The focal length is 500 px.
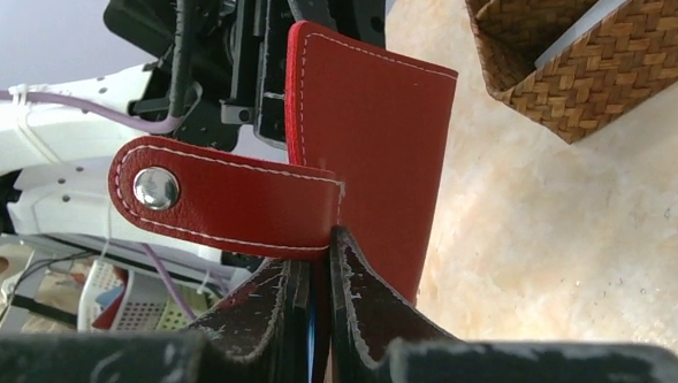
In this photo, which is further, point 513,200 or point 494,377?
point 513,200

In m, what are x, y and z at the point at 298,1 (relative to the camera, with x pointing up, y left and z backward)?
(0.084, 0.018, -0.217)

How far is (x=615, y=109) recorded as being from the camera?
323 mm

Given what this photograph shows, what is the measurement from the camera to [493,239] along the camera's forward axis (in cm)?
39.5

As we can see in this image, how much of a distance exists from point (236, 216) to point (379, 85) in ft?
0.219

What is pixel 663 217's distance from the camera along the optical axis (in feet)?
0.937

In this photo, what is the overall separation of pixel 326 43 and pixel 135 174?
0.064m

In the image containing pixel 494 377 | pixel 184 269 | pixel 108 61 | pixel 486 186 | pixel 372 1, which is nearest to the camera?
pixel 494 377

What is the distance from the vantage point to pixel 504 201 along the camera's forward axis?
0.397m

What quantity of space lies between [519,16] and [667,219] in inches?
7.09

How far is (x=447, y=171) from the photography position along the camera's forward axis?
47.4 cm

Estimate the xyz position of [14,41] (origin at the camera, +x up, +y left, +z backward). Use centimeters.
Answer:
(20.1, 43.6, -64.7)

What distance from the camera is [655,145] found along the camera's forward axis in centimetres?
30.4

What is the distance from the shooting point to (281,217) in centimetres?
11.0

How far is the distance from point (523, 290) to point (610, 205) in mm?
83

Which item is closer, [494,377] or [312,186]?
[494,377]

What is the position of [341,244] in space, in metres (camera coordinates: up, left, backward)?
(-0.013, -0.001, -0.120)

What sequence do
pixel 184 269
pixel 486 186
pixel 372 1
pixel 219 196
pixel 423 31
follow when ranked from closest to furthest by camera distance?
pixel 219 196, pixel 372 1, pixel 486 186, pixel 423 31, pixel 184 269

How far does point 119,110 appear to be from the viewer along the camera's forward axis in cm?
35.7

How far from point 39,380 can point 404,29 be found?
67.1 centimetres

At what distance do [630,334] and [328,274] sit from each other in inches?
9.51

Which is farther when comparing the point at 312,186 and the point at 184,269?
the point at 184,269

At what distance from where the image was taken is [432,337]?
2.99 inches
